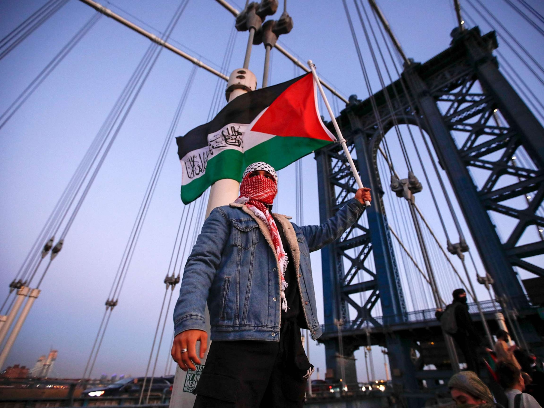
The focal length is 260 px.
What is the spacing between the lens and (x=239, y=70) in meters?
4.20

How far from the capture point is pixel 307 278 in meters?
1.67

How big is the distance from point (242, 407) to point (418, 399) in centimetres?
1523

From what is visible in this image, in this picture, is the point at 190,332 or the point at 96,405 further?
the point at 96,405

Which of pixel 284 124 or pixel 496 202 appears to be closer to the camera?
pixel 284 124

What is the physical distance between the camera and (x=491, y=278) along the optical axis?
10466 millimetres

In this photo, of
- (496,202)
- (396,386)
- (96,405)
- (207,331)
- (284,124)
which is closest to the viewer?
(207,331)

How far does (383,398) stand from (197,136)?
12.9m

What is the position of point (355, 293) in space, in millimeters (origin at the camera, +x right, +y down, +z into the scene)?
(6378, 6839, 20147)

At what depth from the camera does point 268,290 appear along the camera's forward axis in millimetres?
1394

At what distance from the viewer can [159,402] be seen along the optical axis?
763 centimetres

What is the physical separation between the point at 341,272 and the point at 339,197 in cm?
687

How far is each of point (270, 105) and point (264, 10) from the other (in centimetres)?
268

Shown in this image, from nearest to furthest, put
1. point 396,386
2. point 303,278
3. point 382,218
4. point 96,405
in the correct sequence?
point 303,278 → point 96,405 → point 396,386 → point 382,218

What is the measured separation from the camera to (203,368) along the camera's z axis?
112 centimetres

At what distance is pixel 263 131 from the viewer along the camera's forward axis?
3.65m

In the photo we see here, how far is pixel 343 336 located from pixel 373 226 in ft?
26.8

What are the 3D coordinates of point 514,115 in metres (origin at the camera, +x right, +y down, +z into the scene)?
(13.39, -4.88, 14.44)

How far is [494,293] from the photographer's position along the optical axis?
41.9 feet

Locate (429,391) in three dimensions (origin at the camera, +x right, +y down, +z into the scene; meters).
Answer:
(6.91, 8.24, 11.54)

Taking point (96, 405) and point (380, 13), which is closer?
point (96, 405)

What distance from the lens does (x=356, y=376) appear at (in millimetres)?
18199

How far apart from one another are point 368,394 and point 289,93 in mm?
13038
